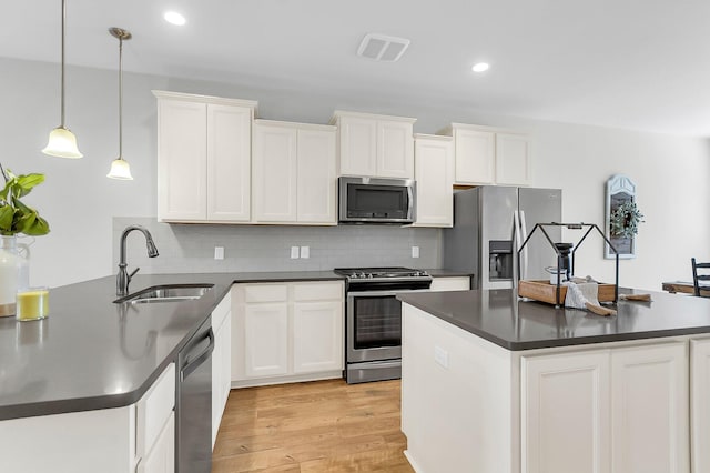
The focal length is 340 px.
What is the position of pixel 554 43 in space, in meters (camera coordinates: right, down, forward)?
(1.58, -1.52, 2.72)

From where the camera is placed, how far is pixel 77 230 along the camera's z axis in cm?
313

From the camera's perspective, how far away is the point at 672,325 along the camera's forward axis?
128 centimetres

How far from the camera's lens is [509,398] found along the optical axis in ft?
3.76

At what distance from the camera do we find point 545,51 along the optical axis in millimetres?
2832

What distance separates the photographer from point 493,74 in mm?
3250

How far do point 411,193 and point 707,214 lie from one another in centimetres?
510

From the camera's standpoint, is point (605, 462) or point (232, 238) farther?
point (232, 238)

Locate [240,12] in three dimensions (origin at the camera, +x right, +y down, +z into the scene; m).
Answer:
(-0.78, -1.52, 2.33)

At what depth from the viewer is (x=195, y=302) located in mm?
1766

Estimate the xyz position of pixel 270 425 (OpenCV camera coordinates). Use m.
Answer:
(-0.59, 1.31, 2.37)

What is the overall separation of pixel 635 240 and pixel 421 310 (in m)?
4.73

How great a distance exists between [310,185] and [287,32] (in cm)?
128

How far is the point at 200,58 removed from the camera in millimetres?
2945

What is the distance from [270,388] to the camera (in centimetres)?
298

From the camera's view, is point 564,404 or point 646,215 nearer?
point 564,404

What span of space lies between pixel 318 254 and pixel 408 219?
40.1 inches

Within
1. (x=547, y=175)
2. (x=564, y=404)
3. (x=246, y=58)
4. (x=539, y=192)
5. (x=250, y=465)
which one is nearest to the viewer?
(x=564, y=404)

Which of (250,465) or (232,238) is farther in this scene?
(232,238)

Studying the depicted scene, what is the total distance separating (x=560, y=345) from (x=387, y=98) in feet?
10.8

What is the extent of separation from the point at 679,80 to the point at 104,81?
5503 mm

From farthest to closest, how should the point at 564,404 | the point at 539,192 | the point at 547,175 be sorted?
the point at 547,175 > the point at 539,192 > the point at 564,404

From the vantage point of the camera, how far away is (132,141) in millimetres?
3230
